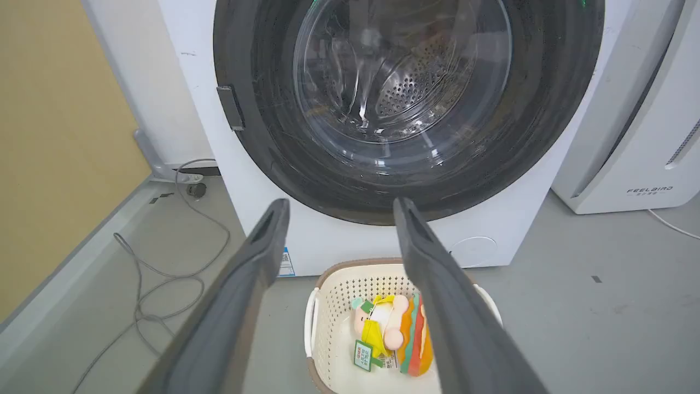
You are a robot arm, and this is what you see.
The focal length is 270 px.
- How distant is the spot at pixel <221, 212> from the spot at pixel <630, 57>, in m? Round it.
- Estimated: 1.21 m.
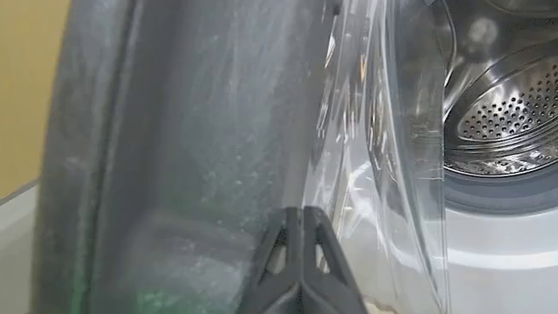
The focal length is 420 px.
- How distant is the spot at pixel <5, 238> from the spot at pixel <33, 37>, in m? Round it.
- Estimated: 0.43 m.
